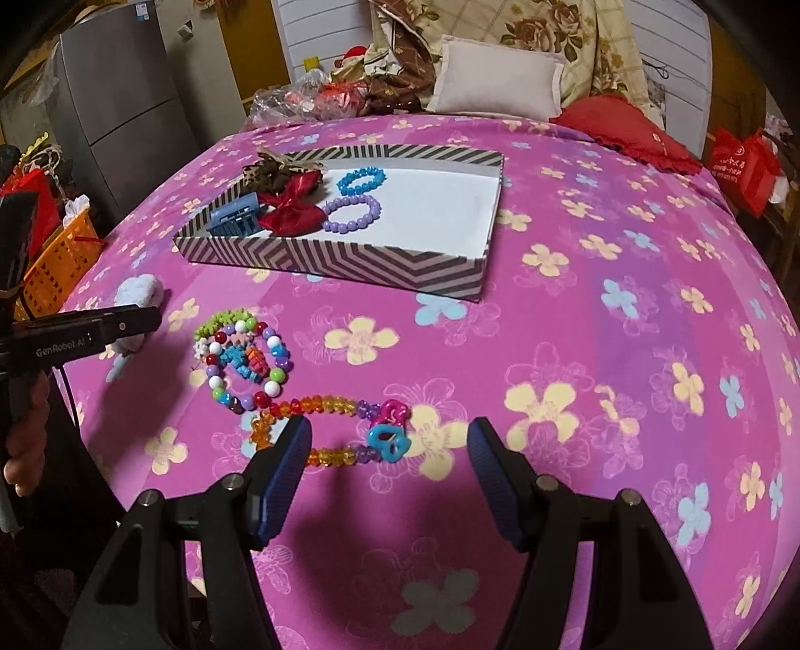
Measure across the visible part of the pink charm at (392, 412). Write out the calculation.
Real size: about 1.6 cm
Opposite edges: (379, 411), (409, 414)
Apparent size = sqrt((409 - 379)^2 + (414 - 411)^2) = 30 px
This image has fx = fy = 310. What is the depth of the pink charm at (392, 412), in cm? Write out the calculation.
Distance = focal length * real size / apparent size = 310 * 1.6 / 30 = 16.5 cm
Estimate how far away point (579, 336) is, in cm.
17.4
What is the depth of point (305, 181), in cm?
30.9
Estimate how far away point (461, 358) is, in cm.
17.8
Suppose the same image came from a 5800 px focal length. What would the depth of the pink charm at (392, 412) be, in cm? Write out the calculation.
Distance = focal length * real size / apparent size = 5800 * 1.6 / 30 = 309.3 cm
